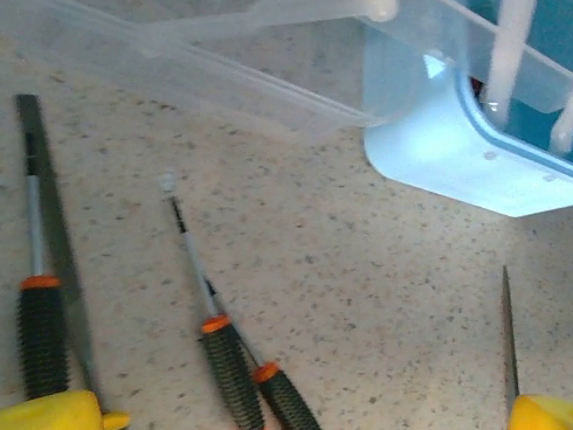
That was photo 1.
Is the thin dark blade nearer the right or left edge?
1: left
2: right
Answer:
1
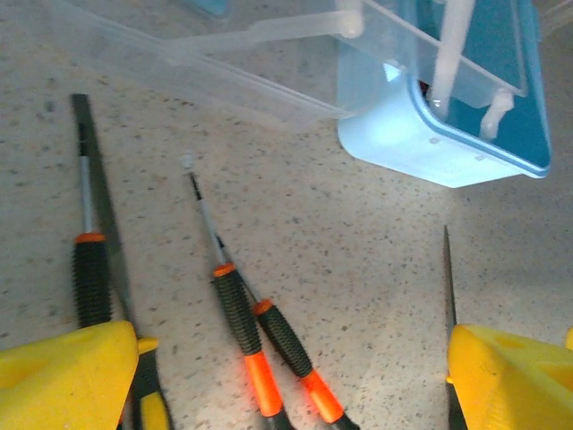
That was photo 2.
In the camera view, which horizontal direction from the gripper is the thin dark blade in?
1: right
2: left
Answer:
2
